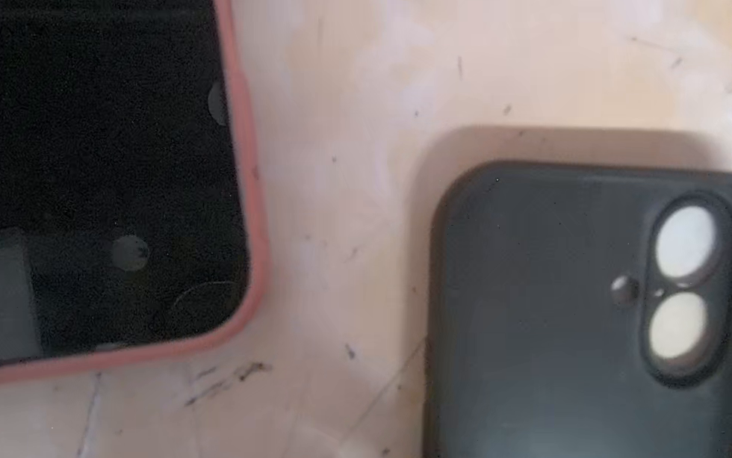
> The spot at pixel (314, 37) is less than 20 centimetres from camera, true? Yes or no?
Yes.
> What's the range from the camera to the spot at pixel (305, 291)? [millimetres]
Approximately 96 millimetres.
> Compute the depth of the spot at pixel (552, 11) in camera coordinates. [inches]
Approximately 3.9 inches.
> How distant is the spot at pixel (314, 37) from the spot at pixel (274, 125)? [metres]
Approximately 0.016 metres.
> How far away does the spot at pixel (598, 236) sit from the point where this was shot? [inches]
Approximately 4.0 inches.
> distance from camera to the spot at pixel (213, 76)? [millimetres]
Approximately 83 millimetres.
